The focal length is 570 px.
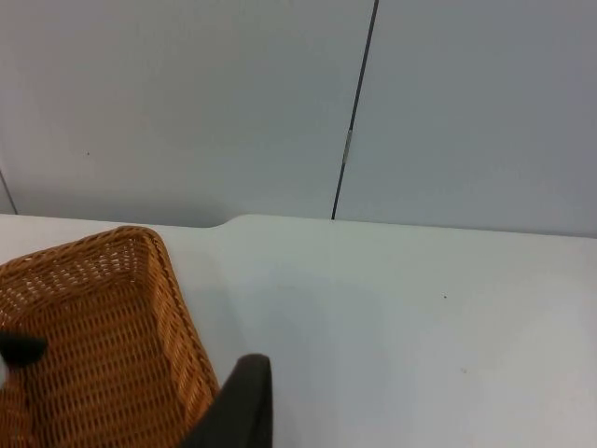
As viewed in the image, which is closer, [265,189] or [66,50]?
[66,50]

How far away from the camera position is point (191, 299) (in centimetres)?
63.0

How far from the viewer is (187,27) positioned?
0.523 meters

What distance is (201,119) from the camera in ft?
1.990

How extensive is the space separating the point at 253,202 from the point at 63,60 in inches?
10.30

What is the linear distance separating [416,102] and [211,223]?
308 millimetres

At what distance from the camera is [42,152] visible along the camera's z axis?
65.0cm

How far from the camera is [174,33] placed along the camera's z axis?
1.732 ft

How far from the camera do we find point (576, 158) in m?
0.638

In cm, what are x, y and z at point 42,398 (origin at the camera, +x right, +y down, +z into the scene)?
(-23.4, 14.5, 52.8)

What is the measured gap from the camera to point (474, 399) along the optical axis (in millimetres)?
576

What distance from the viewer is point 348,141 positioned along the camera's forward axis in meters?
0.626

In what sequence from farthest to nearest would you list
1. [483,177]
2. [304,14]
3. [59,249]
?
[483,177], [59,249], [304,14]

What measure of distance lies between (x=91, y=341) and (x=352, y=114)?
35.1 centimetres

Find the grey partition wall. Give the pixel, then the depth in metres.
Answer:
[187, 104], 0.591 metres

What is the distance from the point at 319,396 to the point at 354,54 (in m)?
0.332

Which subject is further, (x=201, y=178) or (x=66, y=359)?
(x=201, y=178)

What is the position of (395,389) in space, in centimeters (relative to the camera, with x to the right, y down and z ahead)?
(9.9, 15.1, 57.6)
